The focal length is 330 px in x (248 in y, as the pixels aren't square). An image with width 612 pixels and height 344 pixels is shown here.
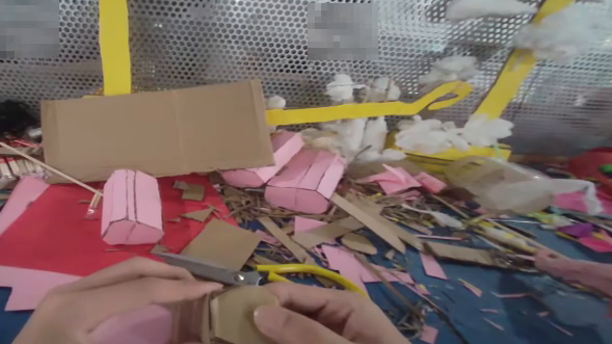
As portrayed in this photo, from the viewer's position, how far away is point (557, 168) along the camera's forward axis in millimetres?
865

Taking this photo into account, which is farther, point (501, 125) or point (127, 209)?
point (501, 125)

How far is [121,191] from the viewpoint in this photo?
12.79 inches

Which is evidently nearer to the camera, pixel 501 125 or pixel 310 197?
pixel 310 197

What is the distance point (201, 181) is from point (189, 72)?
0.232m

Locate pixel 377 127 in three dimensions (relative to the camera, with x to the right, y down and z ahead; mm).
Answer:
(113, -102, 639)

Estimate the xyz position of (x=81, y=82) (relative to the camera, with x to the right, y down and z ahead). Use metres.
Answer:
(-0.365, -0.203, 0.460)

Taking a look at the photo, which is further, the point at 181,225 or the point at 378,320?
the point at 181,225

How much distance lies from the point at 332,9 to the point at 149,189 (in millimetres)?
428

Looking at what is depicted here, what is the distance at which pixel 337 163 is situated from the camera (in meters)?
0.515

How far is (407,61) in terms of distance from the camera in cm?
60.6

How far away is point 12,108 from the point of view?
0.419 m

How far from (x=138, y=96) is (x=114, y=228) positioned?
0.824 feet

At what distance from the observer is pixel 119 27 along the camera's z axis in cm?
35.8

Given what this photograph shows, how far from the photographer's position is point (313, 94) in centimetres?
58.6

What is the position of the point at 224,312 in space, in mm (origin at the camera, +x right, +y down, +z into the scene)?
(-46, 107, 188)

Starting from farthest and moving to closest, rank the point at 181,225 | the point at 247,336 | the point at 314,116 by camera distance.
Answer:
the point at 314,116 > the point at 181,225 > the point at 247,336

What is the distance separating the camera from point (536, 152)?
2.822ft

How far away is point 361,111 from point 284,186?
0.798ft

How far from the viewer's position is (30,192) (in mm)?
330

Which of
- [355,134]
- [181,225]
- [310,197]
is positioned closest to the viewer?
[181,225]

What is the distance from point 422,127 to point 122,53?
49.3 centimetres

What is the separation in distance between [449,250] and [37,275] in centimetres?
46.6
